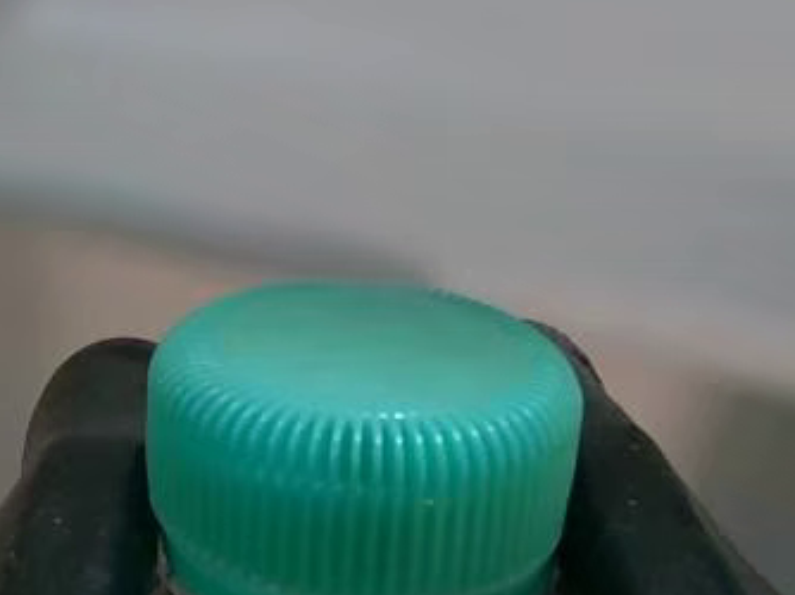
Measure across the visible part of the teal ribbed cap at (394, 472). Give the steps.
True size ≈ 2.8 cm
Endpoints: (149, 462), (570, 480)
Apparent size = √((570 − 149)² + (480 − 462)²) = 421 px
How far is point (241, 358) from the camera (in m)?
0.066
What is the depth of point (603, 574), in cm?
6.2
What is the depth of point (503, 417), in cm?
6.1
